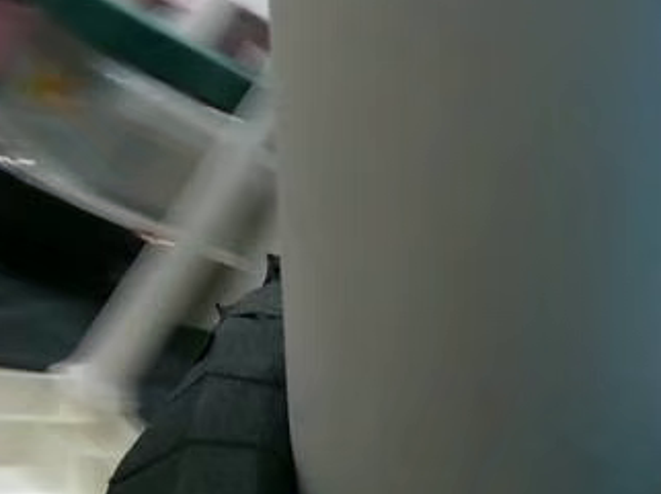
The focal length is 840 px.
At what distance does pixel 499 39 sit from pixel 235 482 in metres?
0.036

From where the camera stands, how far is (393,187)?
0.057 meters

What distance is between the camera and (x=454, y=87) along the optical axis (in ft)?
0.176

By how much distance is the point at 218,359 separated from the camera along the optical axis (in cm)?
7.4

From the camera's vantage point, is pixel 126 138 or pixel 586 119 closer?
pixel 586 119

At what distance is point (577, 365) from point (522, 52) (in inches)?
0.86

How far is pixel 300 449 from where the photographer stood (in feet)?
0.218

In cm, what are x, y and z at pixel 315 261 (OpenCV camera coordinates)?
(-0.1, 0.1, 6.2)

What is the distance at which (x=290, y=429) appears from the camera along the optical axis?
0.068m

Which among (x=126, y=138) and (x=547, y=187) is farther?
(x=126, y=138)

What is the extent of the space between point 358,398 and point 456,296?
0.036 ft

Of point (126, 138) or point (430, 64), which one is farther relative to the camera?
point (126, 138)

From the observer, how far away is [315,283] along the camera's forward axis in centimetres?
6.2

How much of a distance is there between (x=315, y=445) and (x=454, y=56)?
3.1cm

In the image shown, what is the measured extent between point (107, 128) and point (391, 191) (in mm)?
819

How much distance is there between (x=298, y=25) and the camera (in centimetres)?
6.1

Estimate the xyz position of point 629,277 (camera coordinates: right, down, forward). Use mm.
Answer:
(21, 2, 57)

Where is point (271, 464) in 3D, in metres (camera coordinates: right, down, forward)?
(-0.004, 0.016, 0.064)

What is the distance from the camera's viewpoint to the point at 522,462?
5.7cm

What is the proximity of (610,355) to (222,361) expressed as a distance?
0.109 ft

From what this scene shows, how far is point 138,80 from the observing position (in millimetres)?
857
